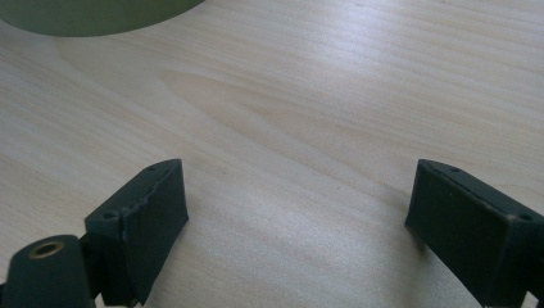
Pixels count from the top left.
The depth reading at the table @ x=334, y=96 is 5 in.
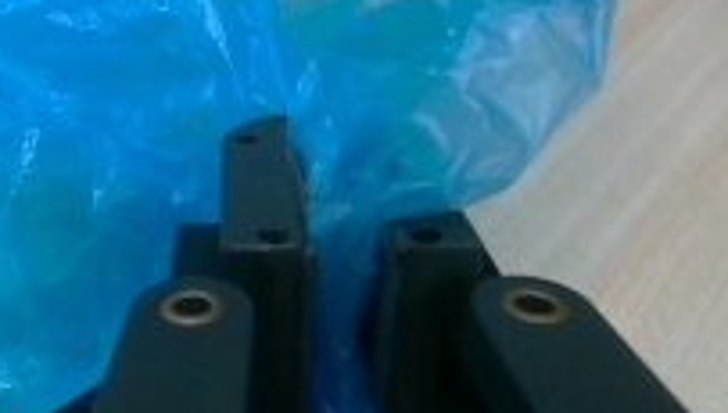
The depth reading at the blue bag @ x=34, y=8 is 5 in.
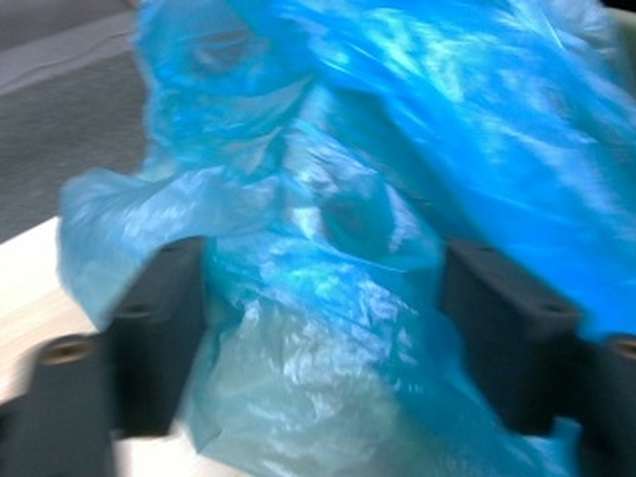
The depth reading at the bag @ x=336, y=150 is 5 in.
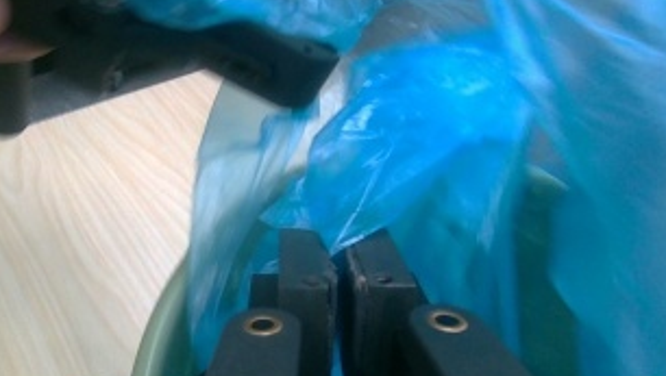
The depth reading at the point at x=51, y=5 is 4 in.
